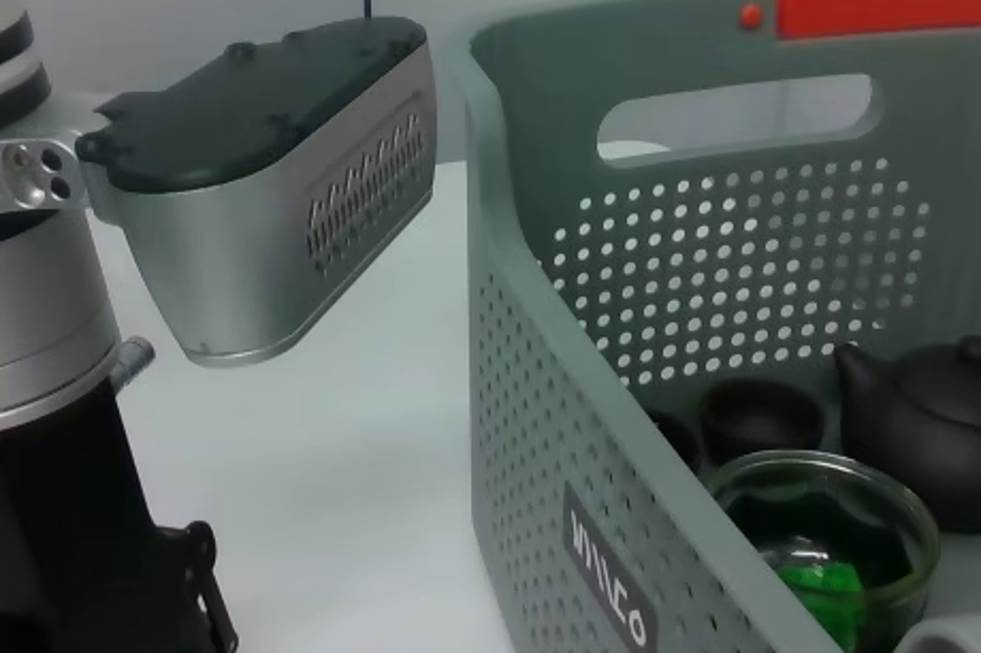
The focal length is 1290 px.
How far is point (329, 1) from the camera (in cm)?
85.7
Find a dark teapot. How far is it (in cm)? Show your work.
Location: (962, 425)
Opposite edges: (972, 338), (972, 532)
Size in the image = 532 - 338 = 194 px
Real size: about 7.3 cm
Distance from the camera = focal length * real size / size in the image = 1290 * 7.3 / 194 = 48.5 cm
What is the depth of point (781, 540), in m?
0.471
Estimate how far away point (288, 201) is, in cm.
26.6
